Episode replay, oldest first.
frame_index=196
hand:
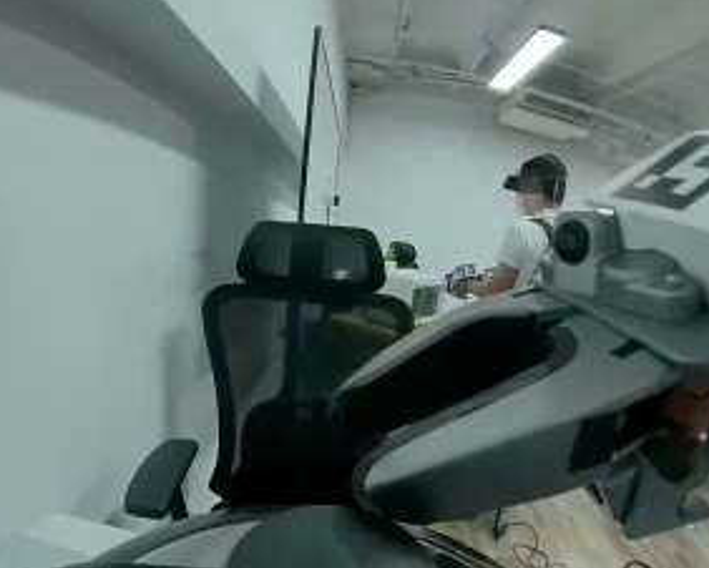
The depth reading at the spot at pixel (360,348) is 92.4 cm.
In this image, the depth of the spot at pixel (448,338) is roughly 15.0 cm.
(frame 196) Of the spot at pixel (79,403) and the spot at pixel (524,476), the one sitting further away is the spot at pixel (79,403).
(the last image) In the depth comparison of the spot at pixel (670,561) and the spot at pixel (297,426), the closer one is the spot at pixel (297,426).
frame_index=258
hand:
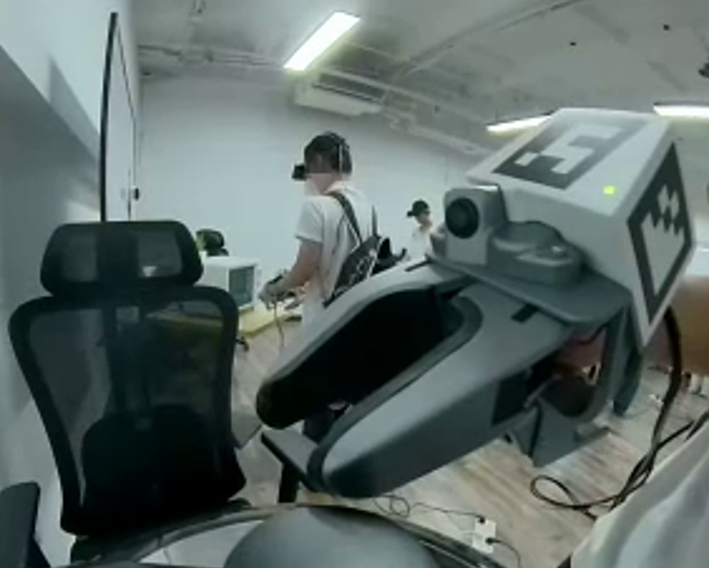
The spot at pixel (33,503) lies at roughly 41.5 cm from the camera.
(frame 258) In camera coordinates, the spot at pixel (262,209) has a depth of 455.2 cm.
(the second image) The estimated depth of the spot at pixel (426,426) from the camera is 10.4 cm.
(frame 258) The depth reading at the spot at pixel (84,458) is 66.0 cm.
